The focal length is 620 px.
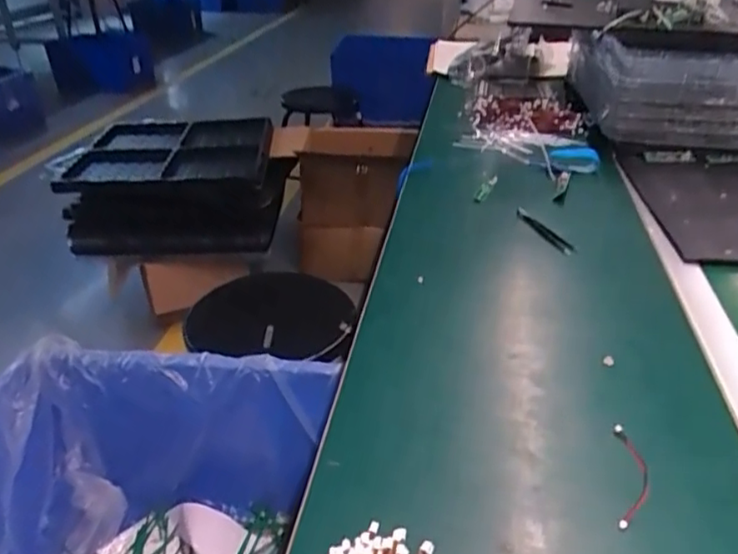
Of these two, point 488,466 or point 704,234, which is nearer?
point 488,466

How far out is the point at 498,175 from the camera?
938 millimetres

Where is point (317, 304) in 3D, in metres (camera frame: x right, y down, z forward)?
(-0.090, 0.047, 1.079)

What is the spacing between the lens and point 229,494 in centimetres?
89.0

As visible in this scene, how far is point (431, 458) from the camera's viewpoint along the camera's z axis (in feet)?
1.581

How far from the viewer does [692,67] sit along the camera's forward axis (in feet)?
2.800

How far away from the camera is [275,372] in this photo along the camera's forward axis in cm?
80.6

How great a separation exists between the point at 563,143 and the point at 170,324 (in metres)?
1.033

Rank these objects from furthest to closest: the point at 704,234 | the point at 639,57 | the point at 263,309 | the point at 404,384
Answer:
the point at 263,309, the point at 639,57, the point at 704,234, the point at 404,384

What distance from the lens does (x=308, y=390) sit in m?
0.800

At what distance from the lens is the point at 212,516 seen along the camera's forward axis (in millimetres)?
877

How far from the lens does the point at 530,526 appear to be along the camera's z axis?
1.426 feet

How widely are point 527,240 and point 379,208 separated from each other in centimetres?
69.0

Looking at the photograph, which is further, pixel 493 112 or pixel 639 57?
pixel 493 112

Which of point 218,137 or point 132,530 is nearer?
point 132,530

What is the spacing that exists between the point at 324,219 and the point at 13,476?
3.241 feet

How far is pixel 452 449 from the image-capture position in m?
0.489

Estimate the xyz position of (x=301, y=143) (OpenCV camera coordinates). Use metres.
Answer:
(-0.205, -0.409, 1.887)

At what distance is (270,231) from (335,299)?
1.773 feet

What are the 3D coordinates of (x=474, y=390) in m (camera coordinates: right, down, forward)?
(0.095, 0.102, 0.555)

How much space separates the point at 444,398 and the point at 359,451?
9.8 cm

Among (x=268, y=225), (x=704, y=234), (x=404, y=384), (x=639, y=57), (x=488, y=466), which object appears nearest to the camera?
(x=488, y=466)

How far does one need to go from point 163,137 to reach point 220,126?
0.182 m
